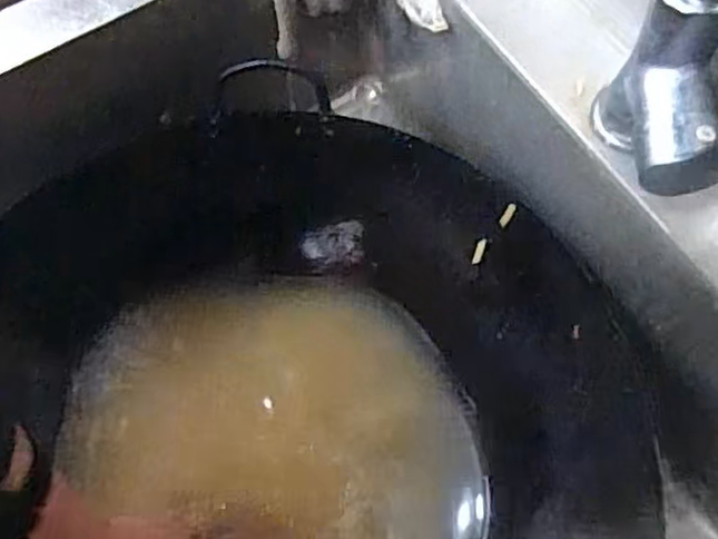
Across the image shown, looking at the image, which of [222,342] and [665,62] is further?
[222,342]

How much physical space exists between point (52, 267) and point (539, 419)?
380 millimetres

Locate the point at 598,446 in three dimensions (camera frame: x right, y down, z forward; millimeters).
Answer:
(163, 114, 551)

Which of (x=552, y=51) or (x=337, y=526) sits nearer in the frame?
(x=552, y=51)

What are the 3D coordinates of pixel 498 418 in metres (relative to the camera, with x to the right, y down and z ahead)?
(0.105, 0.105, 0.602)

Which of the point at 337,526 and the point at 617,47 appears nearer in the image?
the point at 617,47

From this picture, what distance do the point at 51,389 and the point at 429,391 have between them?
286mm

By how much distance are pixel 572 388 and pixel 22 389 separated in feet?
1.325

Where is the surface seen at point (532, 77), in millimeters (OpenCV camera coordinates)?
(115, -128, 494)

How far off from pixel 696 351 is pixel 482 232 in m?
0.170

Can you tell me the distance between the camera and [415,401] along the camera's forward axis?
24.58 inches

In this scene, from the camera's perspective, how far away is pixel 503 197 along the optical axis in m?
0.578

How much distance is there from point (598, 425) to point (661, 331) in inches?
3.15

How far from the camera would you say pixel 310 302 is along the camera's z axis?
0.641 m

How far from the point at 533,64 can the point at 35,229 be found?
387 millimetres

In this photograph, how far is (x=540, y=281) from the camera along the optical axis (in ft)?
1.907

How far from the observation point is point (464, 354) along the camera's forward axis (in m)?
0.617

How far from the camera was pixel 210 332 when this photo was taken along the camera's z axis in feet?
2.097

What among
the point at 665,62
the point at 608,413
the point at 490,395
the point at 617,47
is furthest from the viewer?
the point at 490,395

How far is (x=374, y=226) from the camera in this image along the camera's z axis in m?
0.627

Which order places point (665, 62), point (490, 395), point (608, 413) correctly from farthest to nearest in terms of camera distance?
1. point (490, 395)
2. point (608, 413)
3. point (665, 62)

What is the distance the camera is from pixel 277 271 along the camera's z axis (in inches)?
25.18

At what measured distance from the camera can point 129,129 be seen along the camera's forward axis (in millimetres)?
587
